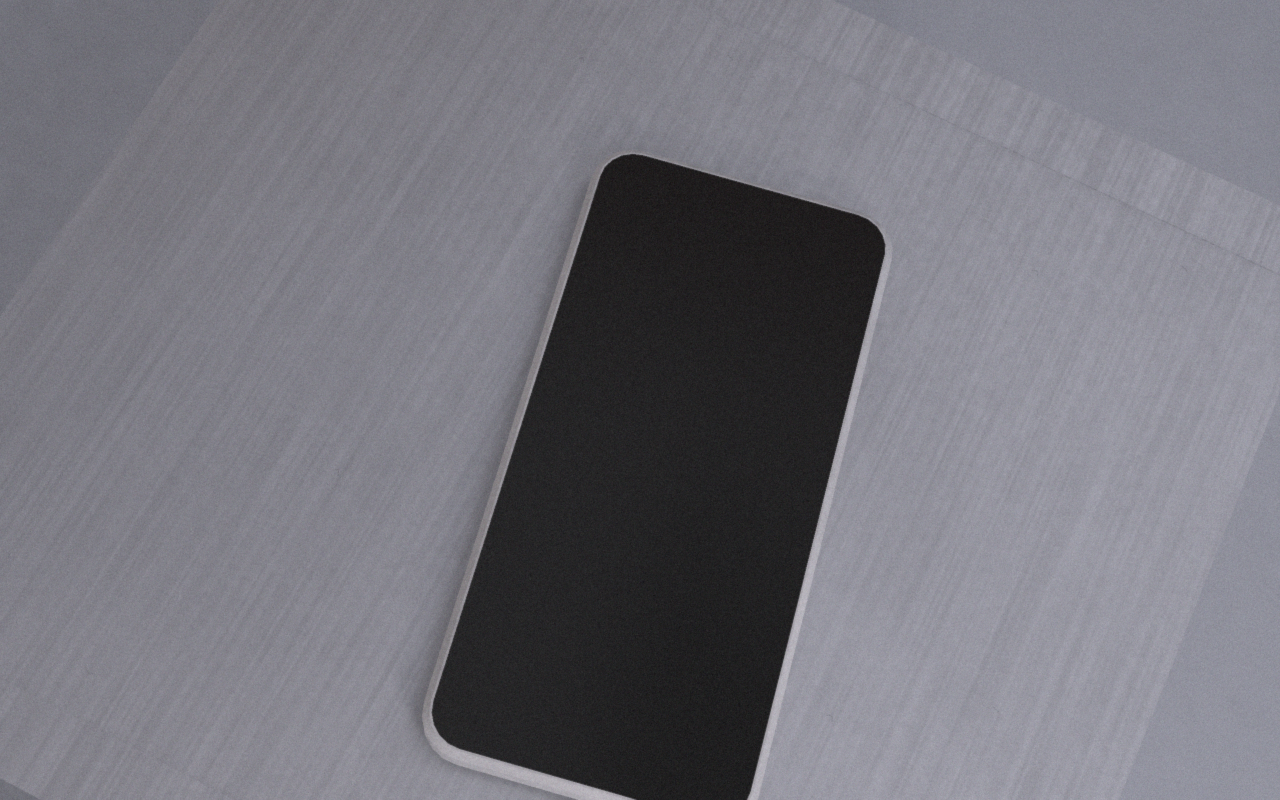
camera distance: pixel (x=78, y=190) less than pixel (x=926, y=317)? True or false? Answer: False
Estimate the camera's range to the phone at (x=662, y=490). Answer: 449 millimetres
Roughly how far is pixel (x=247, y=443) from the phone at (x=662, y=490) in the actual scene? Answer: 93 millimetres
